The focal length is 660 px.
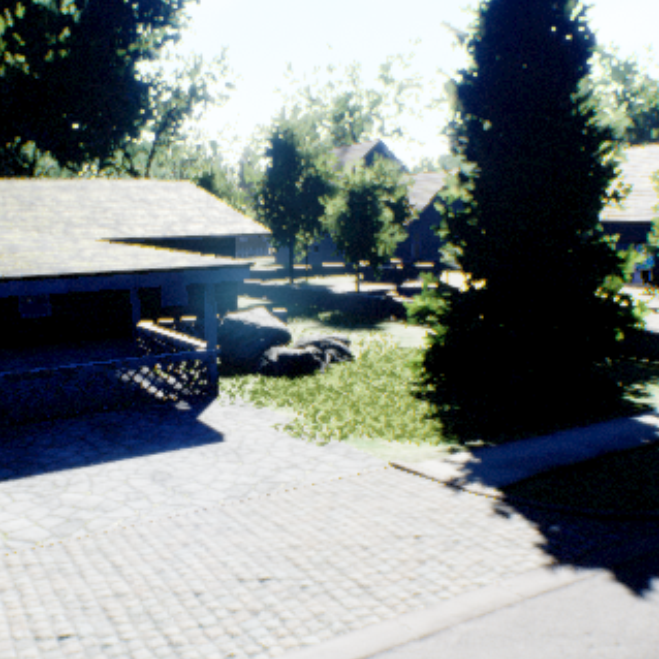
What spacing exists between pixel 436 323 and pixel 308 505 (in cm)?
747

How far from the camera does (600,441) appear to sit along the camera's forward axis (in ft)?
38.5

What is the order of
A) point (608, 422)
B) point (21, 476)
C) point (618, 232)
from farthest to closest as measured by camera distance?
1. point (618, 232)
2. point (608, 422)
3. point (21, 476)

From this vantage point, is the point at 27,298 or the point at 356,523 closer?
the point at 356,523

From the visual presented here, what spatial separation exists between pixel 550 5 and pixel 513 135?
2619mm

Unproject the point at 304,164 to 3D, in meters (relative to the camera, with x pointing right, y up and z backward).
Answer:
(-1.49, 8.12, -34.22)

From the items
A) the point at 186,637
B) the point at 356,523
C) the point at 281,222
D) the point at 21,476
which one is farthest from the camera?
the point at 281,222

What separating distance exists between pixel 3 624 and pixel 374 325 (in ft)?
67.7

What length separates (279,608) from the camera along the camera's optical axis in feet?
20.6

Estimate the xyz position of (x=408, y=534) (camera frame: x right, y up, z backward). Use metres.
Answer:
(0.90, -2.49, -8.04)

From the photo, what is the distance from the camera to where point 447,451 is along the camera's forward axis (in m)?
11.0

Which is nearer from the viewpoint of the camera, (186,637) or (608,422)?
(186,637)

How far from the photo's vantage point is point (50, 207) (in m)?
22.5

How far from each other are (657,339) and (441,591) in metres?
14.2

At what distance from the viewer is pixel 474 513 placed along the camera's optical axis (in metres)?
8.72

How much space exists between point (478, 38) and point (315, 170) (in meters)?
18.9

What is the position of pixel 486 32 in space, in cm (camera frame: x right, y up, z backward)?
(328, 648, -1611)

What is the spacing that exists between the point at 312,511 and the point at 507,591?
2.67m

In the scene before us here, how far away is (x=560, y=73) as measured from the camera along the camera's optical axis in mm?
15718

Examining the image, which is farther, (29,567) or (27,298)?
(27,298)

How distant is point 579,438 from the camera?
1184 centimetres

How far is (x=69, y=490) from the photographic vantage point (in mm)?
9064

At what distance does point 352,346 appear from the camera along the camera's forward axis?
20.8 m
